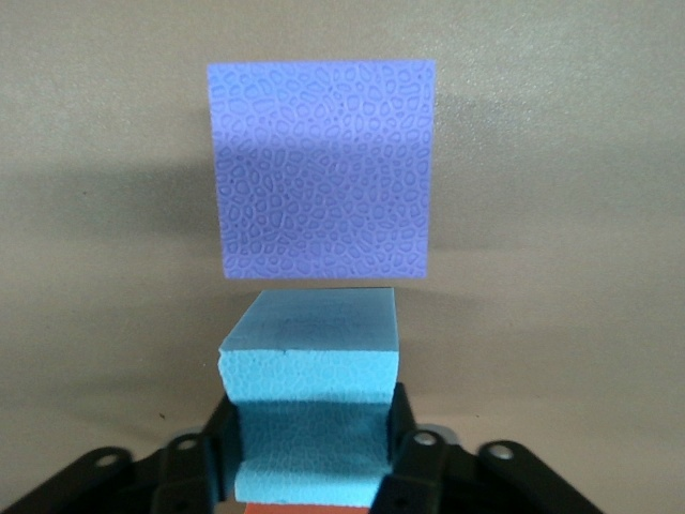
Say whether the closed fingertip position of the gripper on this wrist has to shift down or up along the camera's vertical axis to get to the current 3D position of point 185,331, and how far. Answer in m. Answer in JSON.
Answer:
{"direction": "up", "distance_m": 0.025}

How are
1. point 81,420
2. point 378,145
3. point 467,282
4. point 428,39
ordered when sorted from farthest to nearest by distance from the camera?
point 81,420 > point 467,282 > point 428,39 > point 378,145

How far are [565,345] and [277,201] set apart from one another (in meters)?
0.15

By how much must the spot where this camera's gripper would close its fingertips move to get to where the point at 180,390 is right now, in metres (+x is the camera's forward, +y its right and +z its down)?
(0.040, -0.071, 0.005)

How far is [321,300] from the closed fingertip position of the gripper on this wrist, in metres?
0.04

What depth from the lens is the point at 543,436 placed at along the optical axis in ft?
0.67

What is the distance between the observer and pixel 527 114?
16.5cm

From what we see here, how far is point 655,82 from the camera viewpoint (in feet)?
0.53

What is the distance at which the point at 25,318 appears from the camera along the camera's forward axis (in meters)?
0.20

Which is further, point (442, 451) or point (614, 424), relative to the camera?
point (614, 424)

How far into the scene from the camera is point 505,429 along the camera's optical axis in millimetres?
204

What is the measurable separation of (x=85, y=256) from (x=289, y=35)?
0.13 m

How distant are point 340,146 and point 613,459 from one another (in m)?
0.21

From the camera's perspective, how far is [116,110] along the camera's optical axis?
0.556 feet

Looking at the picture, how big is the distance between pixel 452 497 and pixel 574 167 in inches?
5.49

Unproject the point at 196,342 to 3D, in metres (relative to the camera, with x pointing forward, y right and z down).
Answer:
(0.196, -0.071, 0.040)

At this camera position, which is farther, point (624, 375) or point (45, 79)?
point (624, 375)

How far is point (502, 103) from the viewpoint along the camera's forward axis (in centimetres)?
16.4

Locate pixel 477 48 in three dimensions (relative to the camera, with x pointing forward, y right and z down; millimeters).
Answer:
(159, 51, -81)

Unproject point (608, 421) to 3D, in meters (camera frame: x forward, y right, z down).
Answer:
(0.201, 0.129, 0.080)

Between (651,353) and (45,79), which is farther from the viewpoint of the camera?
(651,353)

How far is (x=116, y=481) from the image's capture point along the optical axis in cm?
10.4

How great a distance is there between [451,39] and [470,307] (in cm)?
11.2

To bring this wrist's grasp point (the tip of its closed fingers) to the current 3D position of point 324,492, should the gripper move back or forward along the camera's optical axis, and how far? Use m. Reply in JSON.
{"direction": "back", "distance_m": 0.022}

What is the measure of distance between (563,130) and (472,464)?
13.2cm

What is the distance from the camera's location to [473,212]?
0.577 feet

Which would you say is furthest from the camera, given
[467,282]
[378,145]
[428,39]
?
[467,282]
